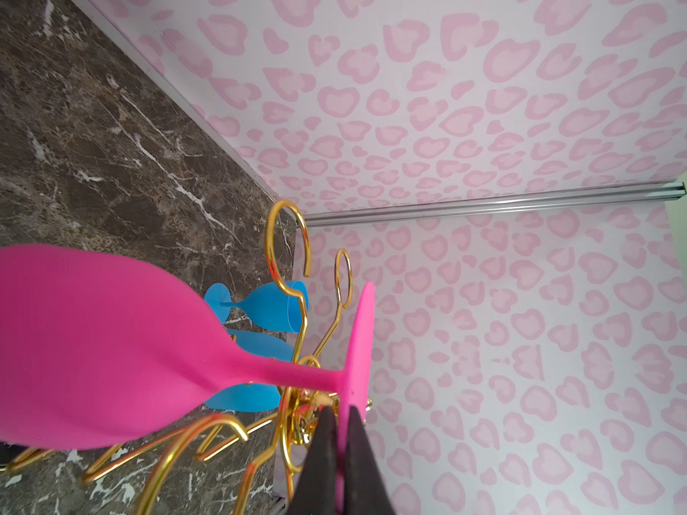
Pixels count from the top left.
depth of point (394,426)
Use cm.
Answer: 74.6 centimetres
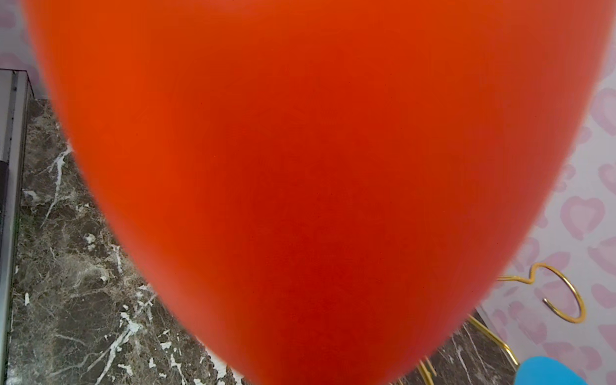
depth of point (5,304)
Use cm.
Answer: 39.2 centimetres
